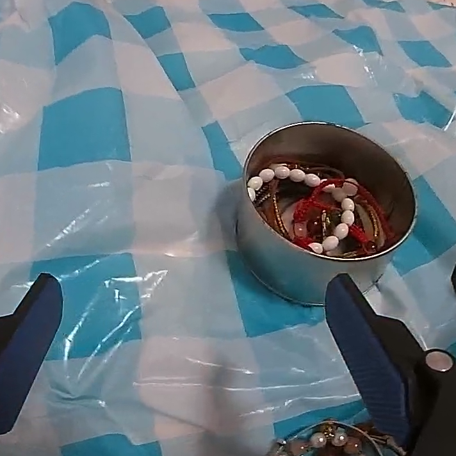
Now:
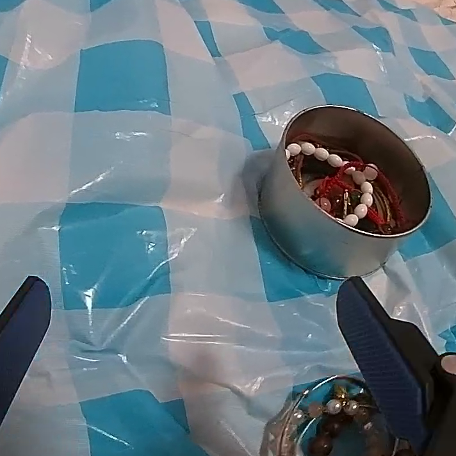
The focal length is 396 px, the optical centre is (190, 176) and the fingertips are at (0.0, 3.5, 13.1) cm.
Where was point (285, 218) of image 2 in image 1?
[258, 249]
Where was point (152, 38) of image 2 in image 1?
[110, 84]
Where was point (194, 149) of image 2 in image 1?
[161, 190]
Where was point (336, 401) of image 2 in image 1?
[320, 435]
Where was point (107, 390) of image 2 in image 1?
[84, 435]
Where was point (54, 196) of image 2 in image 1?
[22, 255]
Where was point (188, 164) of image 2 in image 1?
[156, 207]
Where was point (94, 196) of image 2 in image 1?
[61, 251]
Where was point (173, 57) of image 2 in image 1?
[133, 99]
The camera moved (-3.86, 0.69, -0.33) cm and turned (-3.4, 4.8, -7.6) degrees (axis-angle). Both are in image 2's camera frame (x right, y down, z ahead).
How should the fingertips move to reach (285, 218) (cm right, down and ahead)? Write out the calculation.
Same point in image 1: (258, 249)
Lens distortion: small
Corrected for the turn = (258, 249) rotated by (3.4, -4.8, 7.6) degrees = (215, 230)
Disparity in x = 215 − 285 = -70 px
Pixels from centre = 215 − 190 = 25 px
Depth = (focal length × move right − pixels from centre × move ahead) ÷ disparity = (396 × (-3.86) − 25 × (-0.33)) ÷ (-70) = (-1528.56 − (-8.25)) ÷ (-70) = -1520.31 ÷ (-70) = 21.7 cm
Right of the camera = (x − centre x) × depth ÷ focal length = (285 − 190) × 21.7 ÷ 396 = 5.2 cm
Down from the camera = (y − centre y) × depth ÷ focal length = (218 − 176) × 21.7 ÷ 396 = 2.3 cm
From the fingertips = (right, down, depth) − fingertips = (5.2, 2.3, 21.7) − (0.0, 3.5, 13.1) = (5.2, -1.2, 8.6) cm
Between the fingers? no
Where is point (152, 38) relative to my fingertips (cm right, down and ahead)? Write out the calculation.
Same point in image 1: (110, 84)
Lens distortion: small
Corrected for the turn = (110, 84) rotated by (3.4, -4.8, 7.6) degrees = (88, 44)
Disparity in x = 88 − 152 = -64 px
Pixels from centre = 88 − 190 = -102 px
Depth = (focal length × move right − pixels from centre × move ahead) ÷ disparity = (396 × (-3.86) − (-102) × (-0.33)) ÷ (-64) = (-1528.56 − 33.66) ÷ (-64) = -1562.22 ÷ (-64) = 24.4 cm
Right of the camera ≈ -2.4 cm
Down from the camera ≈ -8.9 cm
From the fingertips = (right, down, depth) − fingertips = (-2.4, -8.9, 24.4) − (0.0, 3.5, 13.1) = (-2.4, -12.4, 11.3) cm
Between the fingers? no
